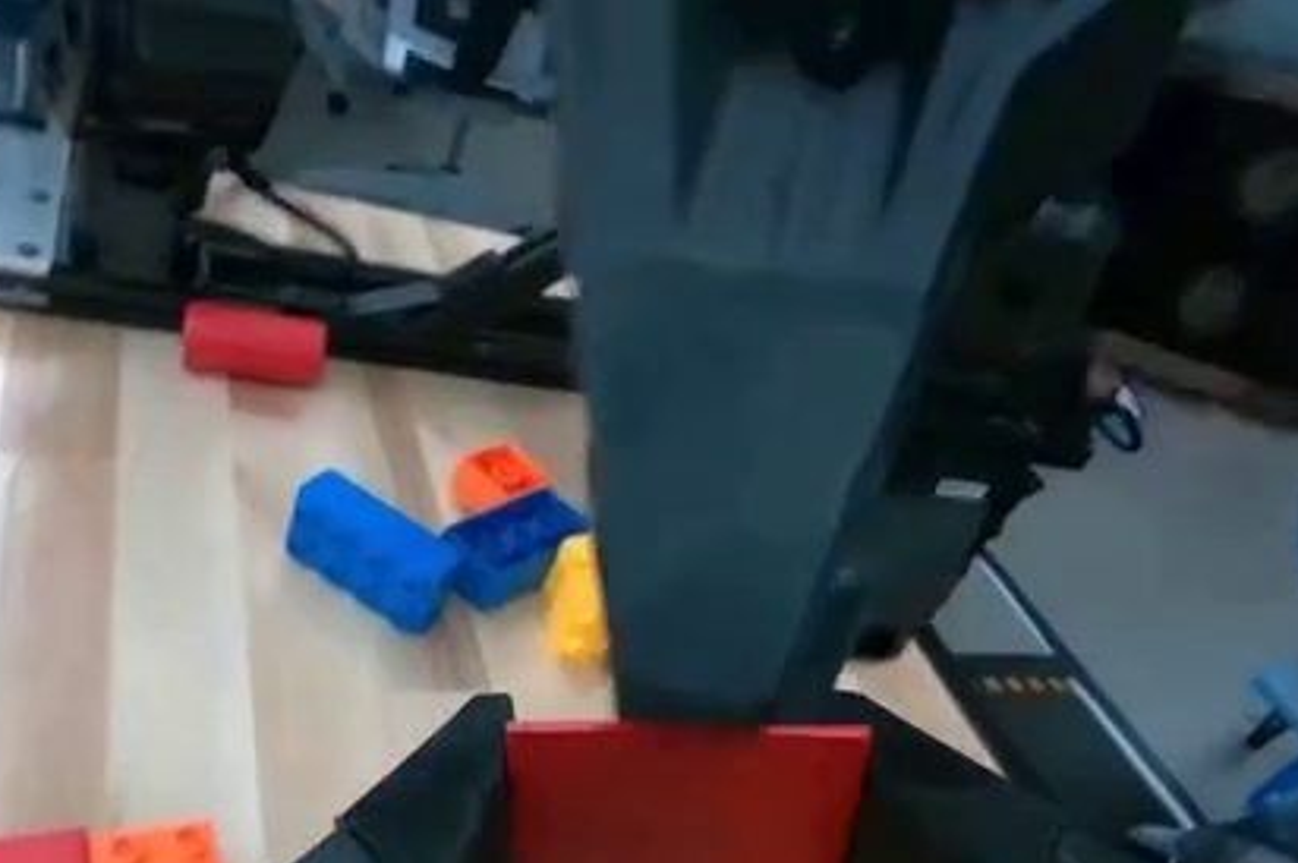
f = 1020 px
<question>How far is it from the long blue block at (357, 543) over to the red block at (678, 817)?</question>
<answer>305 mm</answer>
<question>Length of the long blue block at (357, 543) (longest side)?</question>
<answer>68 mm</answer>
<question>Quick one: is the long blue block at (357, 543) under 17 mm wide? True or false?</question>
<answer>false</answer>
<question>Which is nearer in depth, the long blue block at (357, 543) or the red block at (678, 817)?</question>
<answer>the red block</answer>
